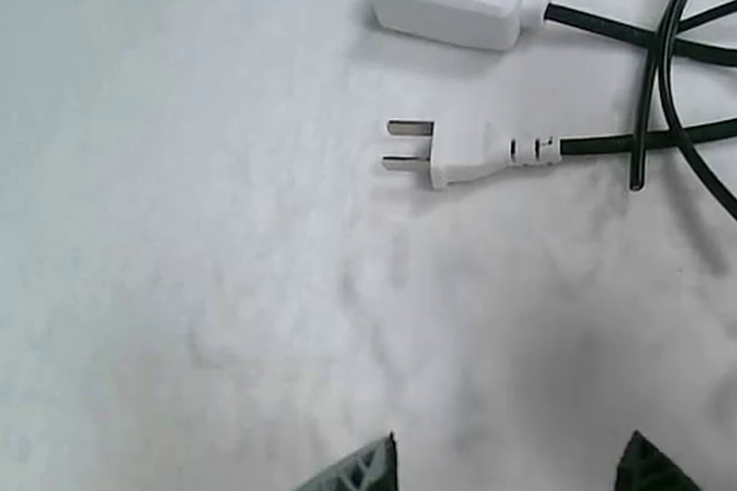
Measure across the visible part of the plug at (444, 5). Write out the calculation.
Physical span: about 5.5 cm
Opposite edges: (373, 5), (546, 5)
Span in the image = 546 - 373 = 173 px
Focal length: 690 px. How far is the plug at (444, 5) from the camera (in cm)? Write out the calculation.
Depth = focal length * physical span / span in the image = 690 * 5.5 / 173 = 21.9 cm
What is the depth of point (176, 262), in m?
0.226
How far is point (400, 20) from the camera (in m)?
0.227
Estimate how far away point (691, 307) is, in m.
0.183
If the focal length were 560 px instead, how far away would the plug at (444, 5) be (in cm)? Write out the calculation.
Depth = focal length * physical span / span in the image = 560 * 5.5 / 173 = 17.8 cm
